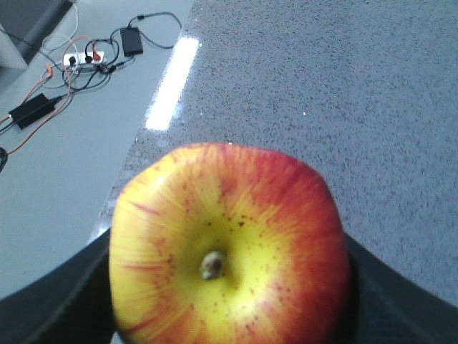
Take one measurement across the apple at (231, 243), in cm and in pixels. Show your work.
Actual size ≈ 5.9 cm
Edge pixels: (110, 243), (344, 243)
Size in the image = 344 − 110 = 234 px
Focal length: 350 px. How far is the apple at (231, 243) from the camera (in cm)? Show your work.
Depth = focal length × actual size / size in the image = 350 × 5.9 / 234 = 8.8 cm
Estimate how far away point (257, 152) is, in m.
0.10
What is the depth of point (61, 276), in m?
0.09
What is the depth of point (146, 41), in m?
1.96
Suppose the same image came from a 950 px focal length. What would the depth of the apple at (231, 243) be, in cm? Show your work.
Depth = focal length × actual size / size in the image = 950 × 5.9 / 234 = 24.0 cm
